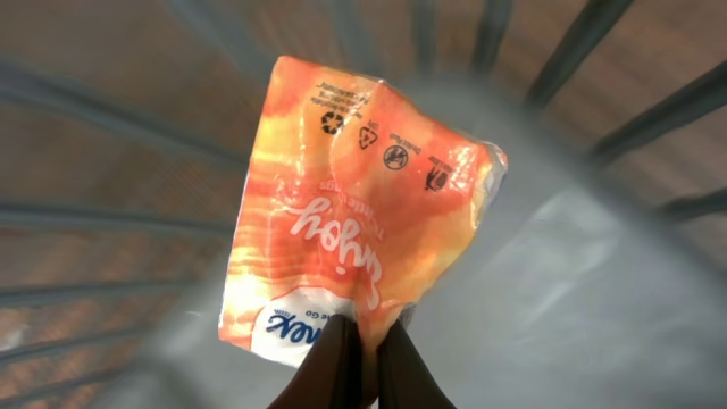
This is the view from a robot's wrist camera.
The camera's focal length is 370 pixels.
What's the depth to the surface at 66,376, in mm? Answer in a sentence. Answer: The surface at 66,376 appears at a camera distance of 178 mm.
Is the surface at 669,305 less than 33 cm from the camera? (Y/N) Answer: Y
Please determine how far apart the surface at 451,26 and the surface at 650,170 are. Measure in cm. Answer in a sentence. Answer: The segment joining the surface at 451,26 and the surface at 650,170 has a length of 13 cm.
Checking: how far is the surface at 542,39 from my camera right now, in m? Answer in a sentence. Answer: The estimated depth of the surface at 542,39 from the camera is 0.21 m.
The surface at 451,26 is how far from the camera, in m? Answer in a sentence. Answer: The surface at 451,26 appears at a camera distance of 0.20 m.
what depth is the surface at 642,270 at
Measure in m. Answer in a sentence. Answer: From where the picture was taken, the surface at 642,270 is about 0.17 m away.
